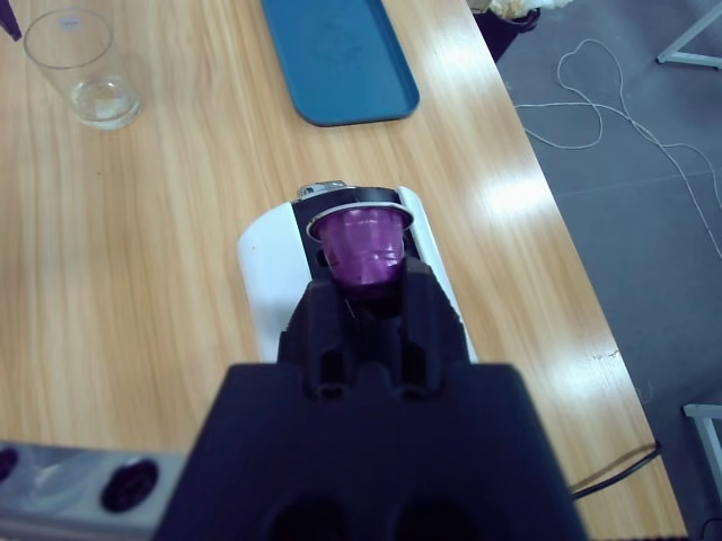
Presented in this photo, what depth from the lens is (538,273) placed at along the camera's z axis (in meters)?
0.427

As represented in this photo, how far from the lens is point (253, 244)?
0.484 ft

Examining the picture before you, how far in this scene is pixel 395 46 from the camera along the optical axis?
45.9 cm

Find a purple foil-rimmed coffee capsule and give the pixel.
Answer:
(361, 241)

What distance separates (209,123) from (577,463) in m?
0.561

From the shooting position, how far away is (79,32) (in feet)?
1.042

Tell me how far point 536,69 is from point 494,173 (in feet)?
5.352

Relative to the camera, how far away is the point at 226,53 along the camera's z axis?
0.403 metres

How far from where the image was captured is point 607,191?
153.9 cm

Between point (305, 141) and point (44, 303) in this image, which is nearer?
point (44, 303)

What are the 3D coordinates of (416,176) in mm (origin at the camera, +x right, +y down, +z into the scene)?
(58, -139, 421)

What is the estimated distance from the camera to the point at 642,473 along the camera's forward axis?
389 mm

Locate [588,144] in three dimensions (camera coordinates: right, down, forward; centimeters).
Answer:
(103.7, -67.7, 158.6)

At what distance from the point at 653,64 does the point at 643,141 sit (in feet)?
2.183

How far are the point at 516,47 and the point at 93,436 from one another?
2117 millimetres

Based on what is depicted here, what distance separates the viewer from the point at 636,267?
4.805ft

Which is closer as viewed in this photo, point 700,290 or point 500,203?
point 500,203

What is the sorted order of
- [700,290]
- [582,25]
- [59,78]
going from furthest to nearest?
[582,25] > [700,290] > [59,78]
